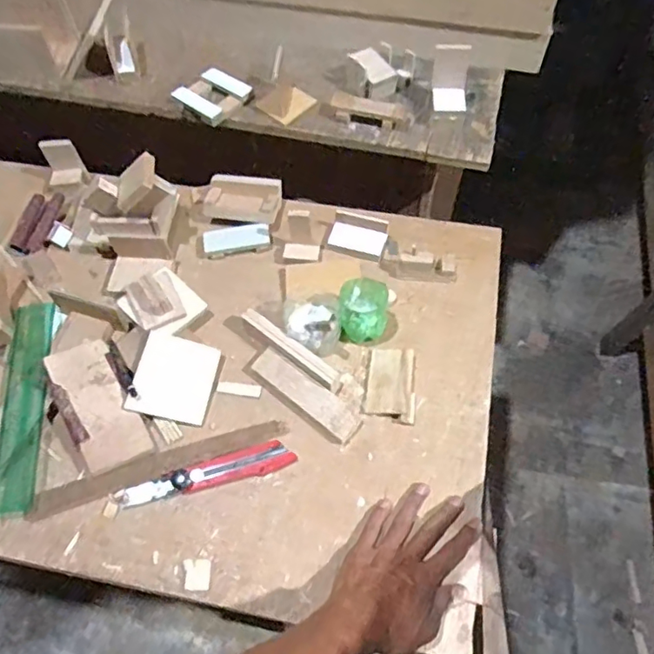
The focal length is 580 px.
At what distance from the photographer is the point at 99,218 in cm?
71.2

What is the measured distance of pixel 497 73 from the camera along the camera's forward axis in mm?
911

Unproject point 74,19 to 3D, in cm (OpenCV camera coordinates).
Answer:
(-40.9, -49.8, 93.5)

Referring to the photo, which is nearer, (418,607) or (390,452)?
(418,607)

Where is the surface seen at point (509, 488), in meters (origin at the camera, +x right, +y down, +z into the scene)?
(0.440, 0.389, 1.394)

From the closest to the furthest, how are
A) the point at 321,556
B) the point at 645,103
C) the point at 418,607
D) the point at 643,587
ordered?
the point at 418,607
the point at 321,556
the point at 643,587
the point at 645,103

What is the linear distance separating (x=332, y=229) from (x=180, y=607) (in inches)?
37.39

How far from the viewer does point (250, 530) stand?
594 millimetres

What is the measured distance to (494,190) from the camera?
1625mm

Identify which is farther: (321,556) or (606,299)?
(606,299)

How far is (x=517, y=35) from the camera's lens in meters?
0.87

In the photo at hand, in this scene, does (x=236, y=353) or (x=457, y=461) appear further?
(x=236, y=353)

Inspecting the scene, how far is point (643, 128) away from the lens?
1.60 meters

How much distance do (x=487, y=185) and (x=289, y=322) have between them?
1.13 m

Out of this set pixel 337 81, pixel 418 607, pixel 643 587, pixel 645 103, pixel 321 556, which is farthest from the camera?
pixel 645 103

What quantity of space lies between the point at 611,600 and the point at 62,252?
129.1cm

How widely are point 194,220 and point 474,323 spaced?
1.346 ft

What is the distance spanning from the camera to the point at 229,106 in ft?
2.86

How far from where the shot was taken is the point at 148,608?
1267 millimetres

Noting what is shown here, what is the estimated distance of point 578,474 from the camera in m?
1.38

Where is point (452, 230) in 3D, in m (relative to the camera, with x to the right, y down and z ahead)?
(0.165, -0.126, 0.760)

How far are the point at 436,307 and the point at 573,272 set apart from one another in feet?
3.66

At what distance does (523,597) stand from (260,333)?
98.0 centimetres
